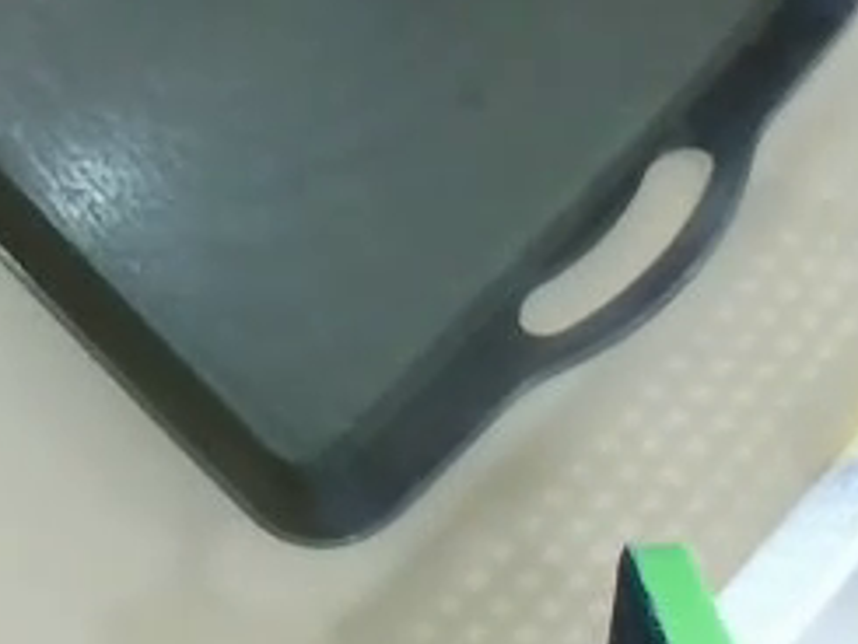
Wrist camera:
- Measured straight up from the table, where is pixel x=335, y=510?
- 0.019 meters.
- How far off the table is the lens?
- 0.401 meters.
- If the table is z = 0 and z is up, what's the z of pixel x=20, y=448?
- 0.000 meters.
